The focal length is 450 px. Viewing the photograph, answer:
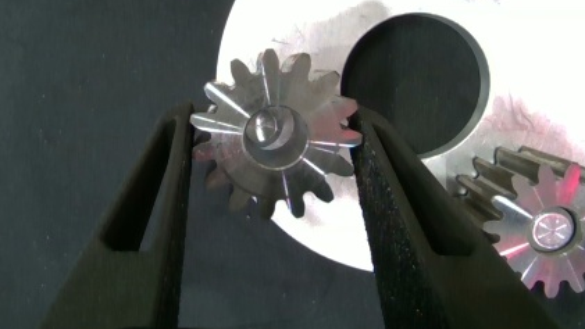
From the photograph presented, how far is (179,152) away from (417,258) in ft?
0.17

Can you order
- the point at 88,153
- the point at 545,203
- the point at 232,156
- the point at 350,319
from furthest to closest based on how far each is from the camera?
1. the point at 350,319
2. the point at 88,153
3. the point at 545,203
4. the point at 232,156

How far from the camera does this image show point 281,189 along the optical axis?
0.353 ft

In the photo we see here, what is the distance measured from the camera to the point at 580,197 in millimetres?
143

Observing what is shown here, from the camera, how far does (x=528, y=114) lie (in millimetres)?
166

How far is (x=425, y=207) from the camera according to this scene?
96 millimetres

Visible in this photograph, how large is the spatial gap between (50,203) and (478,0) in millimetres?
174

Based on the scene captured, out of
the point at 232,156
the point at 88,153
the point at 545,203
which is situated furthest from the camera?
the point at 88,153

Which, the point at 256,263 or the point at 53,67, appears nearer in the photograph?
the point at 53,67

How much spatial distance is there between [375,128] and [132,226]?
62 mm

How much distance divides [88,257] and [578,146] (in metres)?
0.17

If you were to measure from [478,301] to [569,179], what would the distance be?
0.280 ft

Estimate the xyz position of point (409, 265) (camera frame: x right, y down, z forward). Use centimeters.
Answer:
(2.1, 1.8, 8.7)

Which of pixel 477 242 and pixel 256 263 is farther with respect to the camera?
pixel 256 263

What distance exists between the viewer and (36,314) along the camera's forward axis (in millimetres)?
180

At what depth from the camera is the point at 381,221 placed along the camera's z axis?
0.338 ft

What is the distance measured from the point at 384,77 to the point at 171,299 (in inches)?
4.63

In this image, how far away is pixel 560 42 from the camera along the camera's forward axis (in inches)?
6.37

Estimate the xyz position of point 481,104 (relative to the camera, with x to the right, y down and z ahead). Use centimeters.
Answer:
(6.6, -2.2, 16.8)

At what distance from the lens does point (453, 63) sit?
0.17 meters

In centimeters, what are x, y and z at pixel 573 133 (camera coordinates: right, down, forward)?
(9.6, -1.1, 16.9)

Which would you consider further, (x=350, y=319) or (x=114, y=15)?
(x=350, y=319)

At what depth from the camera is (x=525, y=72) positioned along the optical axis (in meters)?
0.16
